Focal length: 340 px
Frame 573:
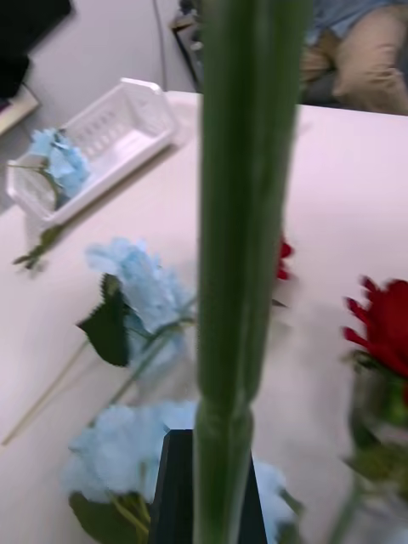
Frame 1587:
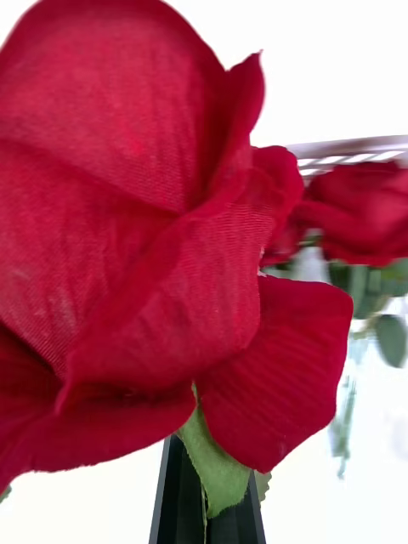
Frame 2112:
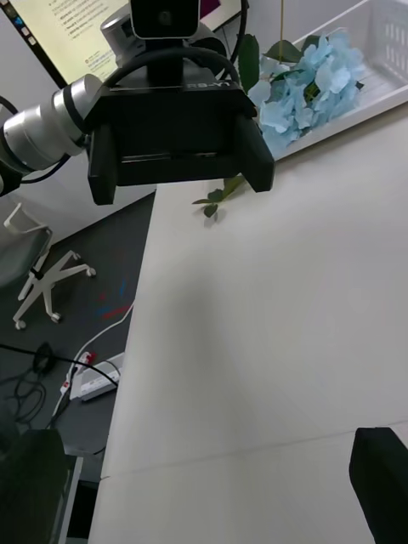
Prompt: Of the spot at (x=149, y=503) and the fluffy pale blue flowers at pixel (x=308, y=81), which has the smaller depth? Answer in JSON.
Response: {"answer": "spot at (x=149, y=503)"}

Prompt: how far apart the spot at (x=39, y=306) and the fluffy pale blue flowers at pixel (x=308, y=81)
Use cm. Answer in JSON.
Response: {"answer_cm": 246.8}

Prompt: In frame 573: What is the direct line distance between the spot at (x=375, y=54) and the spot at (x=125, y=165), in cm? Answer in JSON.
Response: {"answer_cm": 109.6}

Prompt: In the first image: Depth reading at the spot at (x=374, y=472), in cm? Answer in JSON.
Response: {"answer_cm": 19.2}

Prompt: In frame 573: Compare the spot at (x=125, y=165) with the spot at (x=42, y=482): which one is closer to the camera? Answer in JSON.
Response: {"answer": "spot at (x=42, y=482)"}

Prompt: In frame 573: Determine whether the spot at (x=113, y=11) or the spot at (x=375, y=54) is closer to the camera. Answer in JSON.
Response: {"answer": "spot at (x=375, y=54)"}

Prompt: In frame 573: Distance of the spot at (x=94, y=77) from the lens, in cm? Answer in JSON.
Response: {"answer_cm": 213.6}

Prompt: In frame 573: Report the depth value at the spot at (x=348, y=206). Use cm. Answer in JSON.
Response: {"answer_cm": 38.5}

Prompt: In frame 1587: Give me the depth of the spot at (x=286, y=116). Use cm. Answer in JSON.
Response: {"answer_cm": 31.0}

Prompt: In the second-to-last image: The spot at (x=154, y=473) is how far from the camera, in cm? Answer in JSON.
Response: {"answer_cm": 33.9}

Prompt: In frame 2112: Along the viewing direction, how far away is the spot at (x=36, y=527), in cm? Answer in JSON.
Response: {"answer_cm": 8.3}

